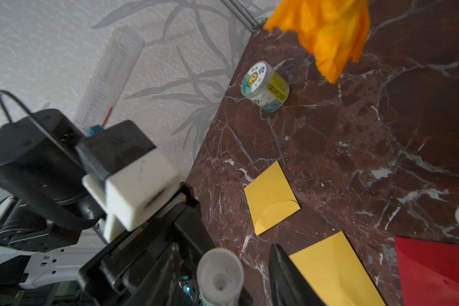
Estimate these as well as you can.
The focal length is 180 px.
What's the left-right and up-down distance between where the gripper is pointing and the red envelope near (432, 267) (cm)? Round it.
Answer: 22 cm to the right; 10 cm down
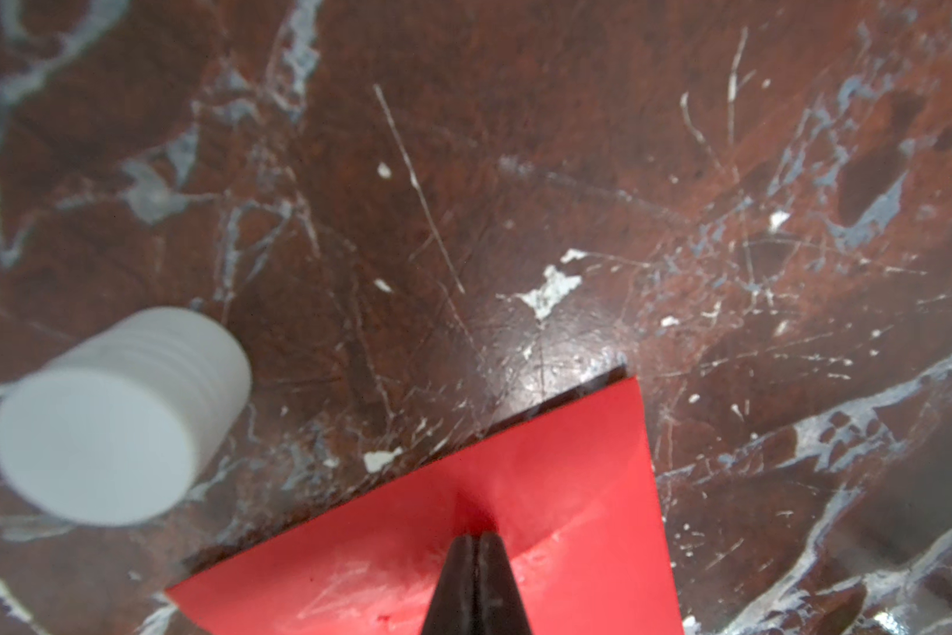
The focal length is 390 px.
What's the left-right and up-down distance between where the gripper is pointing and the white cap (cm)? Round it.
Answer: 5 cm to the left; 5 cm up
